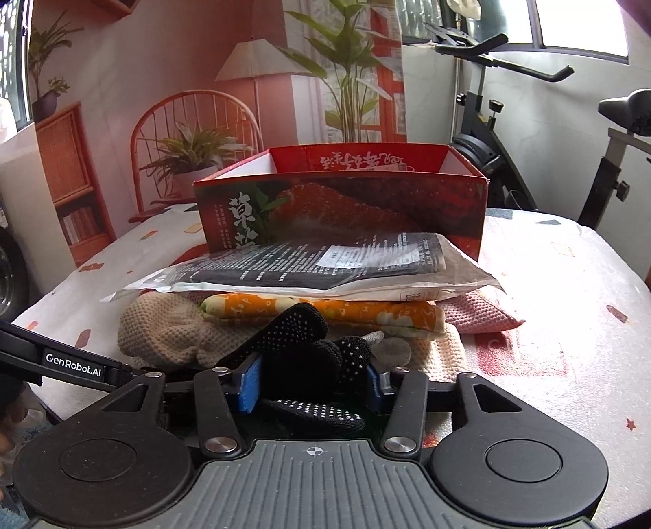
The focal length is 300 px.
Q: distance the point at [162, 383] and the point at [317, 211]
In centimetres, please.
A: 23.7 cm
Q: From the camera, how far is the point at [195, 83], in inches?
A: 27.5 in
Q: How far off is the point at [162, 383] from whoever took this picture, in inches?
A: 3.2 in
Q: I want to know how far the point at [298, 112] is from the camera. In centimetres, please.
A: 82.6 cm
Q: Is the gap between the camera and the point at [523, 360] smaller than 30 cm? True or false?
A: true
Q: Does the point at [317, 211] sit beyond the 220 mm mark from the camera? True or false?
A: true
